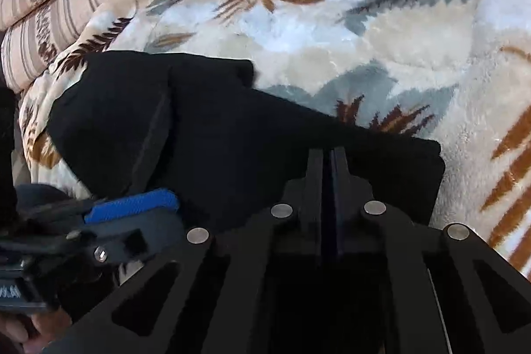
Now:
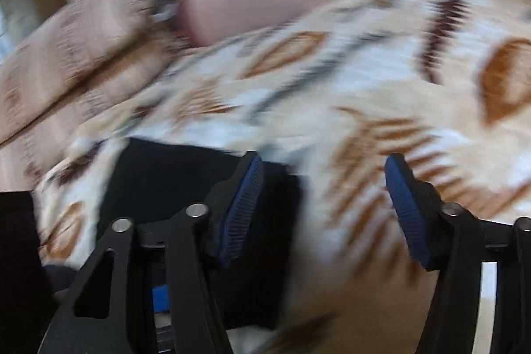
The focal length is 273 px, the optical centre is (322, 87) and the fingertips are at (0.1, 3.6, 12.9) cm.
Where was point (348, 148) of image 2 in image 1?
[529, 123]
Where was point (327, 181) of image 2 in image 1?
[500, 171]
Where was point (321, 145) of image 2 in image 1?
[474, 98]
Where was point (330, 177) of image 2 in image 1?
[505, 166]
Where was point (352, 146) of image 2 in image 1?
out of view
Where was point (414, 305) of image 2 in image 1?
out of view
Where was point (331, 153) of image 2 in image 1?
[508, 125]
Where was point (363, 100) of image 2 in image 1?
out of view
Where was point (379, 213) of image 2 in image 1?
out of view
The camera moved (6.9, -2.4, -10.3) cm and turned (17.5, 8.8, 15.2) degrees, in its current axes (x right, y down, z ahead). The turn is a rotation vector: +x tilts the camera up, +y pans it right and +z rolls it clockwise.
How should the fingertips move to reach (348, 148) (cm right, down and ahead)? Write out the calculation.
In image 1: (529, 123)
Lens distortion: too large to triangulate
Estimated depth: about 21.9 cm
Right of the camera = (x - centre x) * depth / focal length = (348 - 322) * 21.9 / 273 = 2.1 cm
Down from the camera = (y - centre y) * depth / focal length = (148 - 87) * 21.9 / 273 = 4.9 cm
Offset = (right, down, depth) - fingertips = (2.1, 4.9, 21.9) - (0.1, 3.6, 12.9) = (2.0, 1.3, 9.0) cm
Would the fingertips close on that exact spot? no
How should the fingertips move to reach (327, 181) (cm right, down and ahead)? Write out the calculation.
In image 1: (500, 171)
Lens distortion: too large to triangulate
Estimated depth: about 20.5 cm
Right of the camera: about 0.4 cm
Down from the camera: about 7.4 cm
Offset = (right, down, depth) - fingertips = (0.4, 7.4, 20.5) - (0.1, 3.6, 12.9) = (0.3, 3.8, 7.6) cm
Would the fingertips close on that exact spot? no
